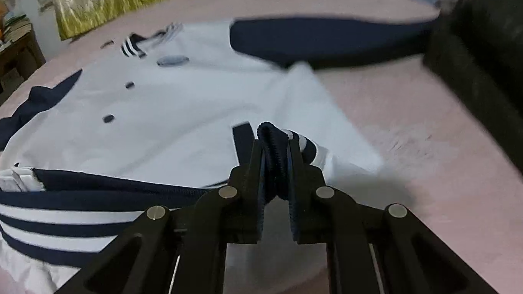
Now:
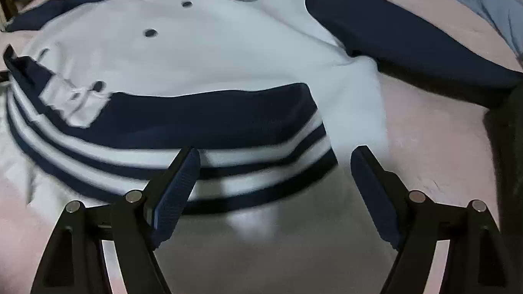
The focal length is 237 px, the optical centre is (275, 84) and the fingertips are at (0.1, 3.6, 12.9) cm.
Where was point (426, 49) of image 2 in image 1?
[347, 36]
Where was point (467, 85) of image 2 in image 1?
[394, 45]
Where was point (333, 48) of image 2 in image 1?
[269, 69]
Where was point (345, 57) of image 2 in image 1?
[281, 71]
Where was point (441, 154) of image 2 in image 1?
[397, 105]
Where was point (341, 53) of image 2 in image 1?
[277, 69]
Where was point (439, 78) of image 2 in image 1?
[366, 51]
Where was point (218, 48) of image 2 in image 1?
[173, 109]
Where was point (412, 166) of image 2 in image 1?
[376, 124]
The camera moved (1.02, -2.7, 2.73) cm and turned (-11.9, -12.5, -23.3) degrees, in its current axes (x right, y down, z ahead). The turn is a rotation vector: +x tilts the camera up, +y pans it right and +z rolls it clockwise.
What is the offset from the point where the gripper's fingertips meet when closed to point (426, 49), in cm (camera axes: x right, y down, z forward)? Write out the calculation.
Same point in image 1: (347, 36)
Lens distortion: too large to triangulate
Depth ≈ 26.1 cm
Right of the camera ≈ 19.8 cm
Down from the camera ≈ -4.6 cm
Offset = (right, down, depth) − fingertips = (19.8, -4.6, 26.1) − (0.1, 3.6, 12.9) = (19.7, -8.2, 13.2) cm
Would closing now pinch that exact spot? no
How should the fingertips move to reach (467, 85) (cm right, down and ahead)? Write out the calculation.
Same point in image 1: (394, 45)
Lens distortion: large, but it mostly cancels out here
With the camera's turn undone = (394, 45) rotated by (11.9, 12.5, 23.3) degrees = (492, 56)
Disparity in y = 56 − 85 = -29 px
Pixels from centre = 56 − 84 = -28 px
Depth = (focal length × move down − pixels from centre × move ahead) / disparity = (237 × (-2.7) − (-28) × 2.73) / (-29) = (-639.9 − (-76.44)) / (-29) = -563.46 / (-29) = 19.4 cm
Right of the camera ≈ 20.9 cm
Down from the camera ≈ 0.1 cm
Offset = (right, down, depth) − fingertips = (20.9, 0.1, 19.4) − (0.1, 3.6, 12.9) = (20.8, -3.5, 6.5) cm
Would closing now pinch that exact spot? no
